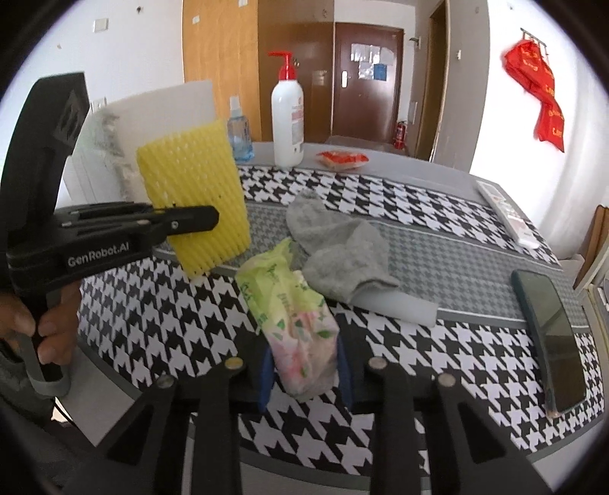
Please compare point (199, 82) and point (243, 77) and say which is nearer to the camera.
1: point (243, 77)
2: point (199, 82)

2

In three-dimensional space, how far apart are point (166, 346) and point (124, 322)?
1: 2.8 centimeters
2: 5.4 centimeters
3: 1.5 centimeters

2

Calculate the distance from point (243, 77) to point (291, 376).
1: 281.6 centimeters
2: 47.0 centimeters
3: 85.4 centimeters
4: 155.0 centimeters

4

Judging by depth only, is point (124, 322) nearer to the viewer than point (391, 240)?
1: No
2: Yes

2

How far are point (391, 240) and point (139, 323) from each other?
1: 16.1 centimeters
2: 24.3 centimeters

2

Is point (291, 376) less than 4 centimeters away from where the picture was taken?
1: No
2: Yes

1

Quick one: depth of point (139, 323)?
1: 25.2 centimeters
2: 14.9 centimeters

2

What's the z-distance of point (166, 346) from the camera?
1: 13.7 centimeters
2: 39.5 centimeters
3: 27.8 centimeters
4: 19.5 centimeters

1

